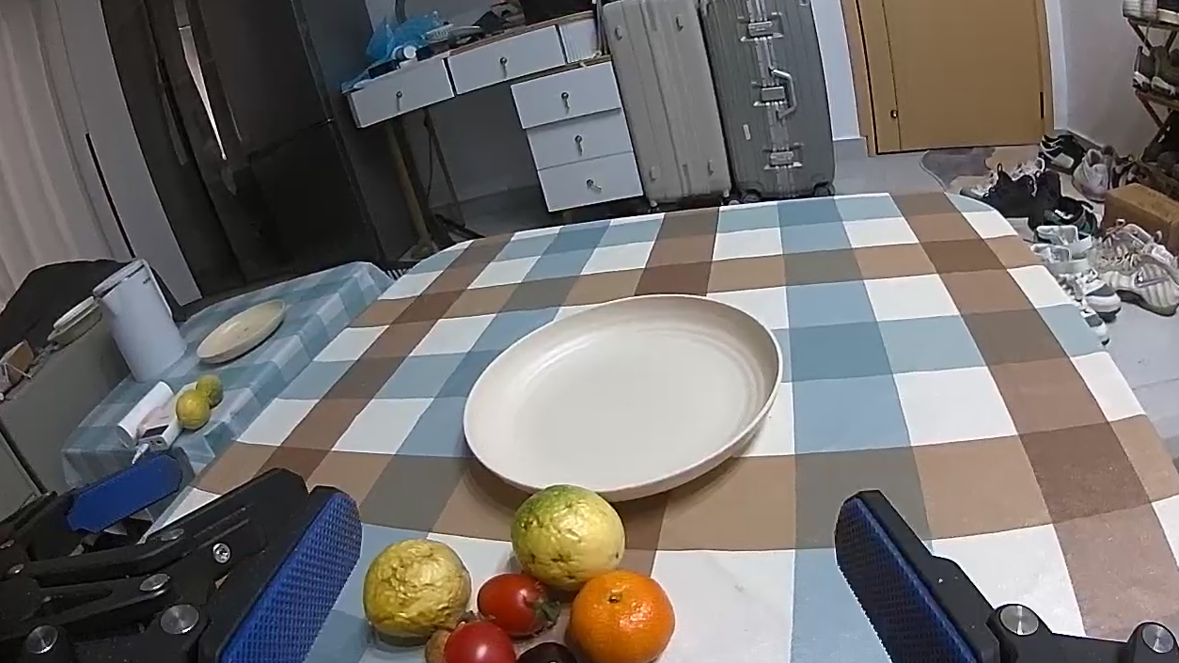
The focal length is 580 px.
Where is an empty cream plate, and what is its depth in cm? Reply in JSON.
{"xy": [623, 406], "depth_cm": 36.7}
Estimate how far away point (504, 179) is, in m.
2.495
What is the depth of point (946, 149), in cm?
223.7
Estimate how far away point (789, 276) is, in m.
0.472
